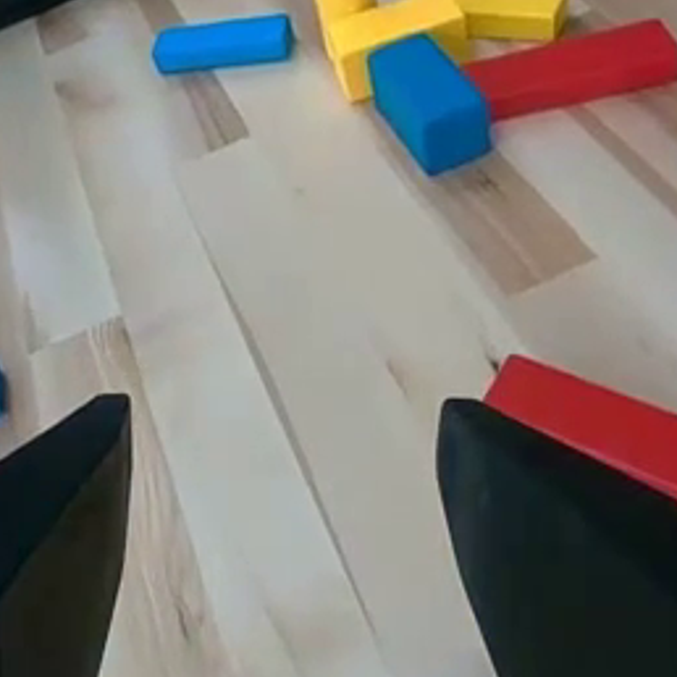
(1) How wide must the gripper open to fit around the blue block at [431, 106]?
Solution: About 3.5cm.
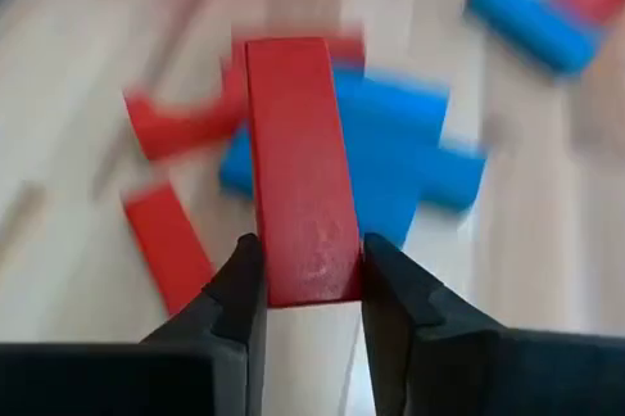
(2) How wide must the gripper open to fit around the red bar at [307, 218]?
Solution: About 2.4cm.
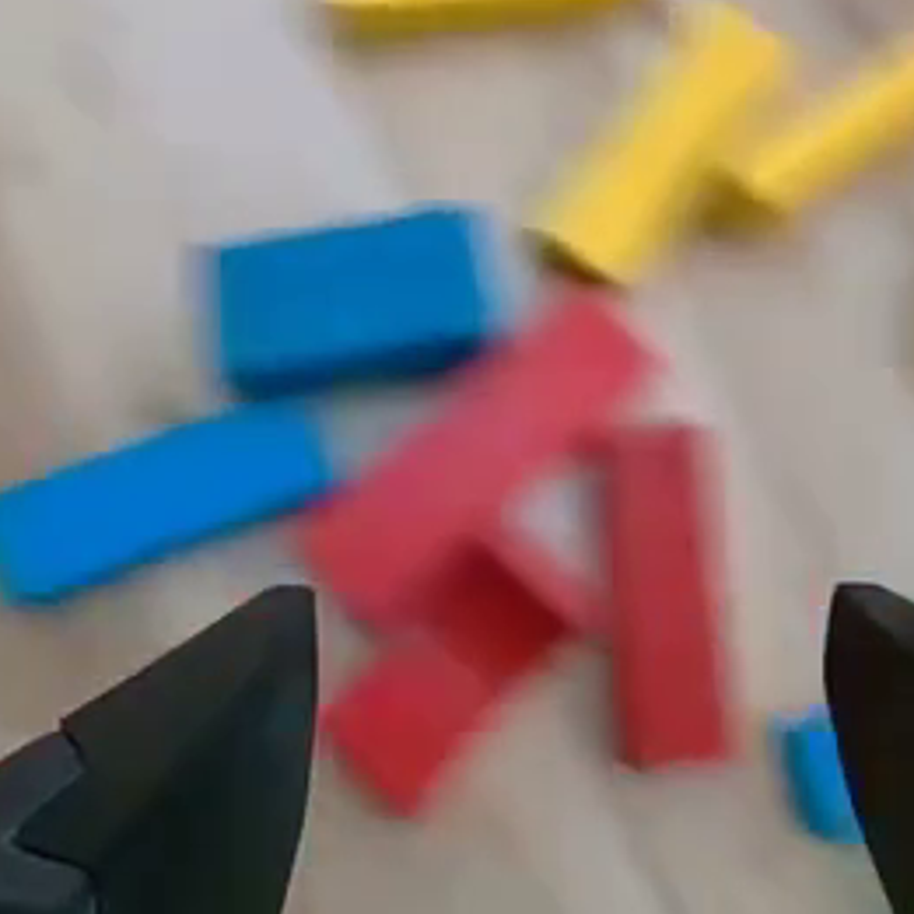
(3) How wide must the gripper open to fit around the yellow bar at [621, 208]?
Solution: About 2.6cm.
